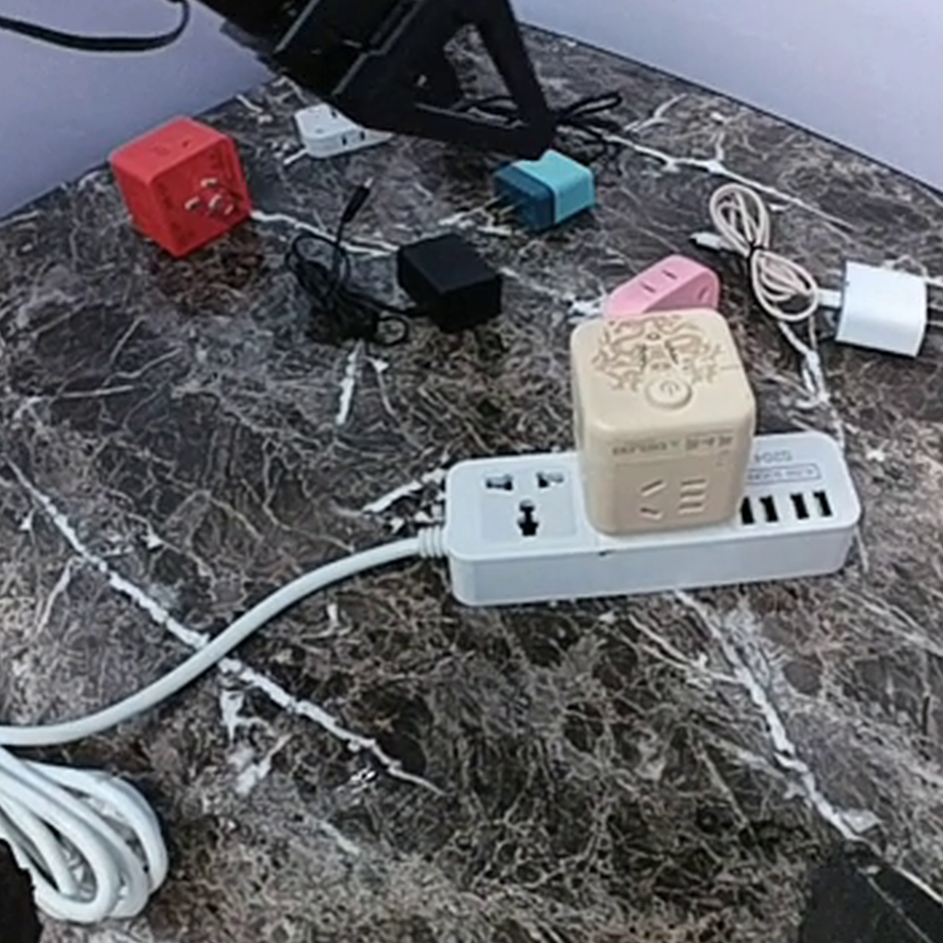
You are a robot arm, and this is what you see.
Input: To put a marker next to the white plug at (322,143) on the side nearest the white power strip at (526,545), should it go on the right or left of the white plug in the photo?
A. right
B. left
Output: A
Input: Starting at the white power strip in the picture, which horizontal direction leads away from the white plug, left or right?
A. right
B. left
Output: A
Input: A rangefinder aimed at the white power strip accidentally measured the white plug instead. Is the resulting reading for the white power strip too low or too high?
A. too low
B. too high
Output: B
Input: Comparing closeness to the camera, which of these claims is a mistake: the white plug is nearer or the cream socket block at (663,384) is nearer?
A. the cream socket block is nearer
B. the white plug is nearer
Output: B
